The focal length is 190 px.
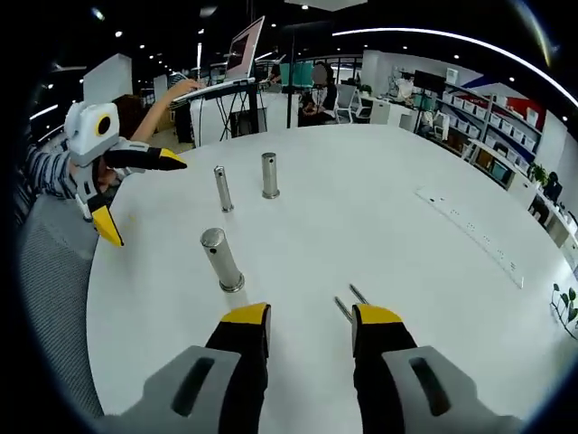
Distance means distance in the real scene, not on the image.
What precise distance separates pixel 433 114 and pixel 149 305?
14.553 feet

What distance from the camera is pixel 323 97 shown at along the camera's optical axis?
195.0 centimetres

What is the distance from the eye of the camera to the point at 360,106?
109.68 inches

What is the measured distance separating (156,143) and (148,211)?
3989 millimetres

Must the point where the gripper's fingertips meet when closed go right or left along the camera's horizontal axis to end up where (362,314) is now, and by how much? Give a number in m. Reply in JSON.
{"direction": "right", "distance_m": 0.027}

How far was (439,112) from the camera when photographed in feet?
9.237

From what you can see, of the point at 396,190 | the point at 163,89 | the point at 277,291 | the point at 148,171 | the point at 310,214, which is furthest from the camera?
the point at 163,89

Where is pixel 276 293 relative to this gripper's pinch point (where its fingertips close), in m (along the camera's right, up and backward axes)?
(-0.027, -0.008, -0.048)

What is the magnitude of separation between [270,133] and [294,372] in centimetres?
59.2

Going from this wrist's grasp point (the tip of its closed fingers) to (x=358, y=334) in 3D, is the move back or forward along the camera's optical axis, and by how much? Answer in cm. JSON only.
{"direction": "back", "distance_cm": 5.3}

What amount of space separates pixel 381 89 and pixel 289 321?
5826 mm

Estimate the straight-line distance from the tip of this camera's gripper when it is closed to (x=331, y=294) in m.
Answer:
0.057

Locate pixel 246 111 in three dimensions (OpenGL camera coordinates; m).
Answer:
(-0.647, 1.292, -1.924)

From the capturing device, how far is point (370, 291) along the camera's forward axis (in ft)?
0.580

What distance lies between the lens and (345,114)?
2186 millimetres

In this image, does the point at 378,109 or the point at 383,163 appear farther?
the point at 378,109

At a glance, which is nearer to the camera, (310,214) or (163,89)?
(310,214)

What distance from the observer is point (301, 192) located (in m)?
0.303

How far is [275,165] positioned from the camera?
9.83 inches

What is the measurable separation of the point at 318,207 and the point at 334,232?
5.3 cm

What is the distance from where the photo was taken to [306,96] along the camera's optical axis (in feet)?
6.360

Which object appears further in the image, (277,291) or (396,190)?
(396,190)

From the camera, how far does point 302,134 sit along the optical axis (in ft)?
1.815

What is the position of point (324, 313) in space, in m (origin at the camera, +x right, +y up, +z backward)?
(0.022, -0.085, -0.160)

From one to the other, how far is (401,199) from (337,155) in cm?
19.2

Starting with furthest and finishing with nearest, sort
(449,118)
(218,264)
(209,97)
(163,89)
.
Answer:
(449,118)
(163,89)
(209,97)
(218,264)

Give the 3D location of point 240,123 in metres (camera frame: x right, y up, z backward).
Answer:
(-0.732, 1.187, -2.023)
